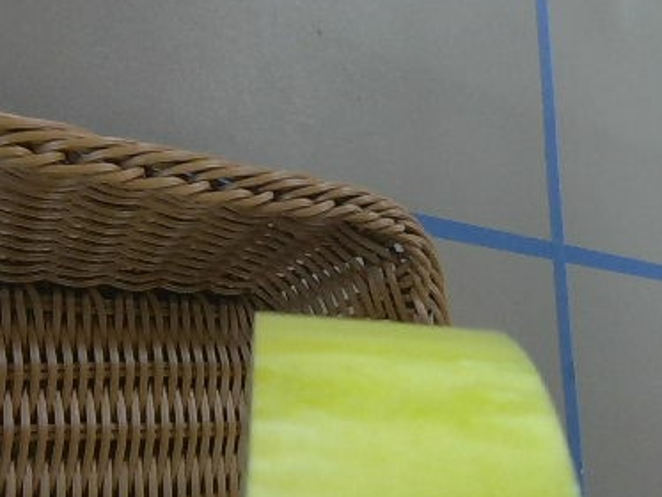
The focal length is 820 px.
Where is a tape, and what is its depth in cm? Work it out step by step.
Location: (414, 473)
Edges: (249, 473), (574, 473)
Size in the image = 574 − 249 = 325 px
True size ≈ 4.9 cm
Depth = focal length × true size ÷ size in the image = 820 × 4.9 ÷ 325 = 12.4 cm
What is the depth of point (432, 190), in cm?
40.1
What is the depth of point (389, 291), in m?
0.296
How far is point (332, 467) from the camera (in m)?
0.117
